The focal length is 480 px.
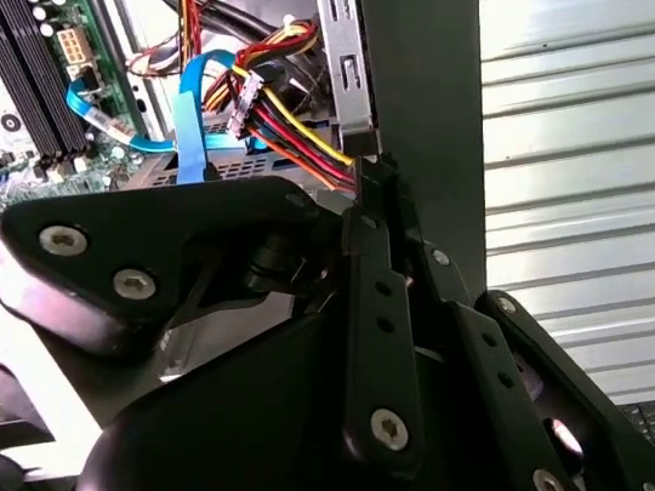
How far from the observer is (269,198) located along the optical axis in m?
0.11

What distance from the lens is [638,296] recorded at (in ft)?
1.38

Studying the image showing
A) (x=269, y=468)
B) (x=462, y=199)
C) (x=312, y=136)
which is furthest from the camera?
(x=462, y=199)

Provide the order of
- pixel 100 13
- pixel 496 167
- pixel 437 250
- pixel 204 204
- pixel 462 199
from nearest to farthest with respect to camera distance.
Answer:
pixel 204 204, pixel 437 250, pixel 462 199, pixel 100 13, pixel 496 167

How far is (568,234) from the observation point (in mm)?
387

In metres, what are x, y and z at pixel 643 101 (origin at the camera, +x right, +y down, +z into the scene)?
(0.224, -0.102, 0.327)

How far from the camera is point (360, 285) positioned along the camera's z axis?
9.2 cm

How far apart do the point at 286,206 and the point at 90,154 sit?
264 millimetres

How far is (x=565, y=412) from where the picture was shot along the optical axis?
10.0 cm

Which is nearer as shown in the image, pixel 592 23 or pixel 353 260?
pixel 353 260

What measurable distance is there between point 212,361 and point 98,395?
1.6cm

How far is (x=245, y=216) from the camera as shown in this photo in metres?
0.10

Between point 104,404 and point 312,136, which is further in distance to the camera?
point 312,136

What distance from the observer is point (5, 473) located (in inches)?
21.28

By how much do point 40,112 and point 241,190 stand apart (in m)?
0.27

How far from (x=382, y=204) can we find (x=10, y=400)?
9.8 centimetres

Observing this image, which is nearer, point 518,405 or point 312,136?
point 518,405

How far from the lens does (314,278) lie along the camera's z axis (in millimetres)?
118

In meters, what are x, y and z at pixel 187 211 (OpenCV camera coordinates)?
(-0.026, -0.006, 0.091)

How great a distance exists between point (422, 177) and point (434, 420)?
0.11 meters

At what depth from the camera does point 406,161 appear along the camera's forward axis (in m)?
0.17

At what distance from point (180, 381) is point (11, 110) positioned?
328 millimetres

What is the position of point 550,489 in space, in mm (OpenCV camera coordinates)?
(31, 34, 68)
